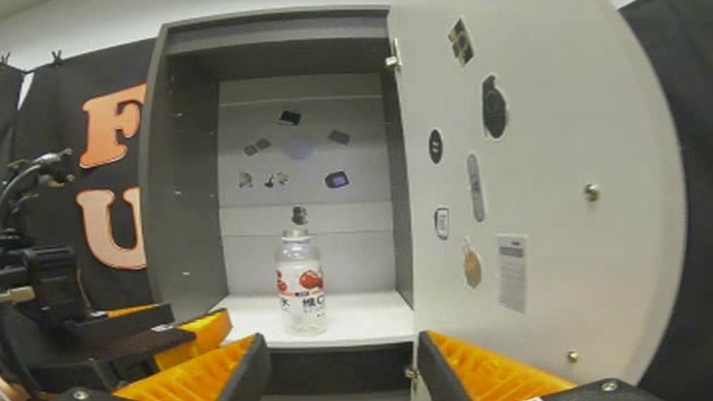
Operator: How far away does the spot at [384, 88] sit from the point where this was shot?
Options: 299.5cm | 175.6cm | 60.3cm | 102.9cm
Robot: 60.3cm
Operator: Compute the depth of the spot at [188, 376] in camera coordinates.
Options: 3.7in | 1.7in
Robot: 3.7in
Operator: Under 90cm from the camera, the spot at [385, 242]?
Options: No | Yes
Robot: Yes
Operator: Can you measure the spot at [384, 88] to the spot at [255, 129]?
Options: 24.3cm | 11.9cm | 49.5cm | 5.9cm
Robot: 24.3cm
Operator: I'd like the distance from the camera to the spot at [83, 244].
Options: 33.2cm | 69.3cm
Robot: 69.3cm
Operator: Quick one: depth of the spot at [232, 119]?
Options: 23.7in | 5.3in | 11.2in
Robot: 23.7in
